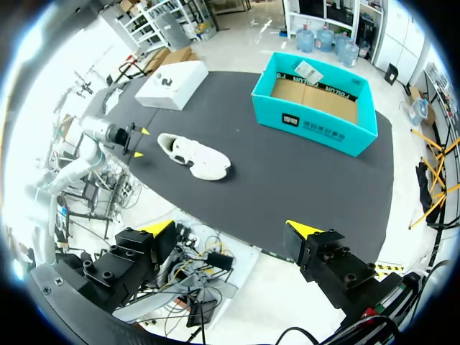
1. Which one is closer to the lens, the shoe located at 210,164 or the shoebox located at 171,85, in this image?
That would be the shoe.
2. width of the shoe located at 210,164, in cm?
I'd say 9.0 cm.
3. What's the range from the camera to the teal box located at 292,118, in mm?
That's 425 mm.
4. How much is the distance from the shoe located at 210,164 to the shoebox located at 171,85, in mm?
About 618 mm, straight-line.
